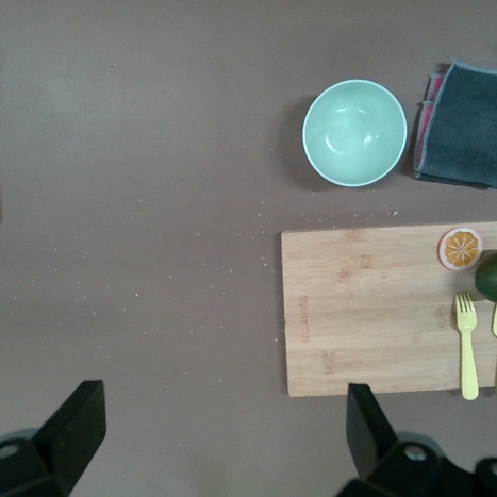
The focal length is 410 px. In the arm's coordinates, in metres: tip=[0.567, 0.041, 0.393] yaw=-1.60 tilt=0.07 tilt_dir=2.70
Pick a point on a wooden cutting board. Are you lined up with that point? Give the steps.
Wooden cutting board: at (368, 292)
Spot straight below the gripper: (253, 236)
Error right in the picture: about 0.152 m
Error up in the picture: about -0.074 m
Picture right, in the arm's axes = (cos(yaw), sin(yaw)) = (cos(-1.60), sin(-1.60)) = (-0.029, -1.000)
Picture up, in the arm's axes = (-sin(yaw), cos(yaw)) = (1.000, -0.029)
Move = error right * picture right + error up * picture up = 0.152 * (-0.029, -1.000) + (-0.074) * (1.000, -0.029) = (-0.078, -0.150) m
New position = tip + move = (0.567, 0.041) + (-0.078, -0.150) = (0.489, -0.109) m
Length of the move = sqrt((-0.078)^2 + (-0.150)^2) = 0.169 m
Lined up (within 0.02 m)? 0.169 >= 0.02, so no
